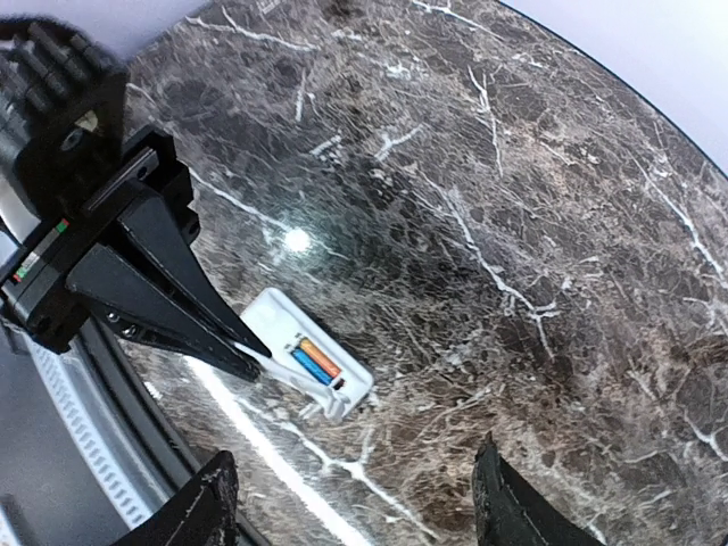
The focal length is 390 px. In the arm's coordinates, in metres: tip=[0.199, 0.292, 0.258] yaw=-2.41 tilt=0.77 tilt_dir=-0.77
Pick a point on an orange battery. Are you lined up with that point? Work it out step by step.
Orange battery: at (307, 346)
Going straight down, the gripper lands at: (375, 421)
Error right in the picture ≈ -0.057 m
Error up in the picture ≈ 0.066 m
Picture right, in the arm's axes = (cos(yaw), sin(yaw)) = (cos(-2.41), sin(-2.41)) = (-0.744, -0.668)
Picture up, in the arm's axes = (-sin(yaw), cos(yaw)) = (0.668, -0.744)
Move = error right * picture right + error up * picture up = -0.057 * (-0.744, -0.668) + 0.066 * (0.668, -0.744) = (0.086, -0.011) m
Target = tip + move = (0.199, 0.292) + (0.086, -0.011) = (0.285, 0.281) m
Length of the move = sqrt(0.086^2 + (-0.011)^2) = 0.087 m
Lined up (within 0.02 m)? 0.087 >= 0.02, so no
